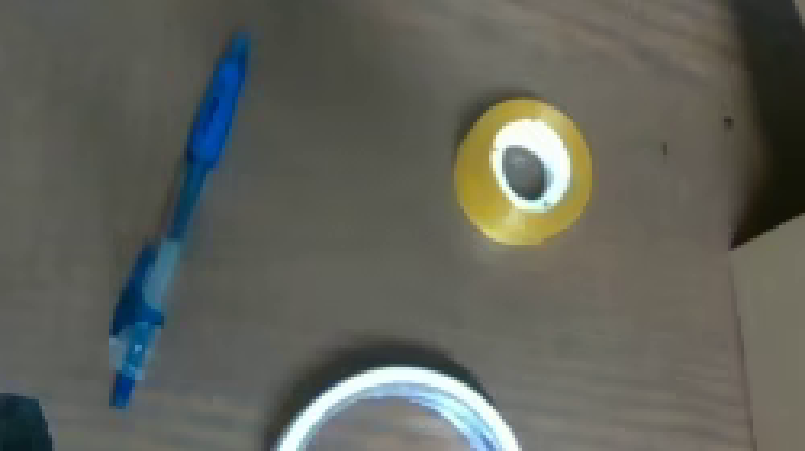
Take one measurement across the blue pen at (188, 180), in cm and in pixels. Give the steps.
Actual span ~ 13.4 cm
Edges: (113, 383), (243, 36)
Span in the image = sqrt((243 - 113)**2 + (383 - 36)**2) = 371 px
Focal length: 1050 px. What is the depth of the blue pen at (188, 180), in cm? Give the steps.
Distance = focal length * actual span / span in the image = 1050 * 13.4 / 371 = 37.9 cm
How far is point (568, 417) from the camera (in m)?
0.402
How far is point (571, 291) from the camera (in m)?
0.422
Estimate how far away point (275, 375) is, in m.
0.370
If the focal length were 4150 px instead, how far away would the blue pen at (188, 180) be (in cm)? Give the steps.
Distance = focal length * actual span / span in the image = 4150 * 13.4 / 371 = 149.9 cm
